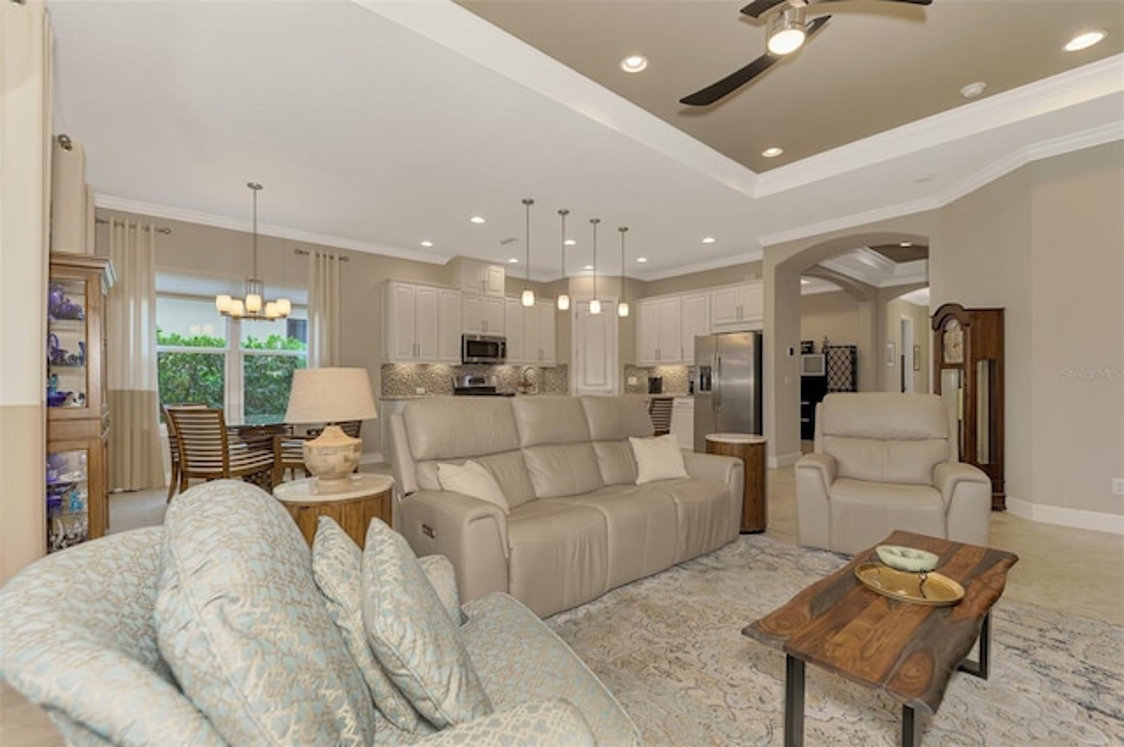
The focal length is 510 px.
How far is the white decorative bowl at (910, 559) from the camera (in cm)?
179.4
